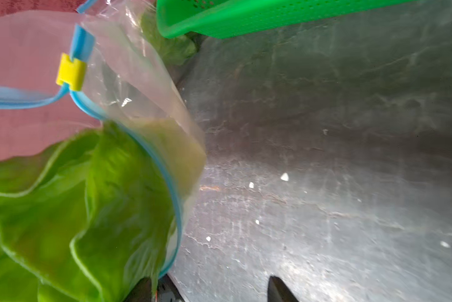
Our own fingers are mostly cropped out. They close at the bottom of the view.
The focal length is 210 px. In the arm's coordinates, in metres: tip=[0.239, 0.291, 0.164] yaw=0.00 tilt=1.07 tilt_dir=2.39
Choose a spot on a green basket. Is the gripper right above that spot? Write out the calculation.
Green basket: at (216, 11)
Where the gripper would land: (346, 254)
Offset right in the picture: about -0.049 m
Offset up in the picture: about 0.205 m
Picture right, in the arm's axes = (cos(yaw), sin(yaw)) = (cos(0.00), sin(0.00)) = (1.000, 0.000)
Picture up, in the arm's axes = (-sin(yaw), cos(yaw)) = (0.000, 1.000)
Move = offset right * picture right + offset up * picture up = -0.049 * (1.000, 0.000) + 0.205 * (0.000, 1.000) = (-0.049, 0.205) m
Target = tip + move = (0.239, 0.291) + (-0.049, 0.205) = (0.190, 0.496) m
Distance to move = sqrt((-0.049)^2 + 0.205^2) = 0.211 m
Lined up (within 0.02 m)? 0.211 >= 0.02, so no
